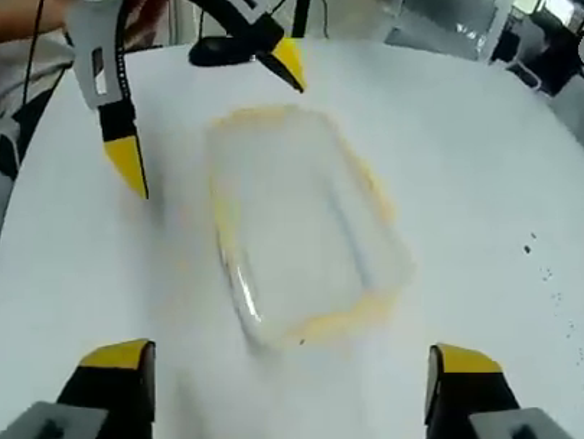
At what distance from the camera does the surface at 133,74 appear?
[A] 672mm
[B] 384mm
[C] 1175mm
[B] 384mm
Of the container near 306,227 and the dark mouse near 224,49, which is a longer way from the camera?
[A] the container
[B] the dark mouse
[B] the dark mouse
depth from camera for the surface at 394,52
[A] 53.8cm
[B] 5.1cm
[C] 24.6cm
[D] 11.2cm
[A] 53.8cm
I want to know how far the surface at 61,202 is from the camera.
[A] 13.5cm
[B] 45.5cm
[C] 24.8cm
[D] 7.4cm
[C] 24.8cm
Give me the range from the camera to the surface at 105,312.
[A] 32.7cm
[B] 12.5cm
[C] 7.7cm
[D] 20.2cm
[D] 20.2cm
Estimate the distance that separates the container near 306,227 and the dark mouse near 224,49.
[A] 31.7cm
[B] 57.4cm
[A] 31.7cm
